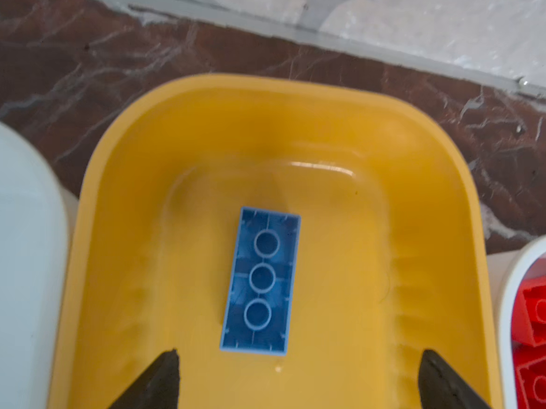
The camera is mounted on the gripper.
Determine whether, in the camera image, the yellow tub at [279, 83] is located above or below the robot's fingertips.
above
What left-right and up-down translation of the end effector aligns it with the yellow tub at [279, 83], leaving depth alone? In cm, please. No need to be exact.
1 cm to the left / 7 cm up
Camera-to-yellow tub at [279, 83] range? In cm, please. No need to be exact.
roughly 13 cm
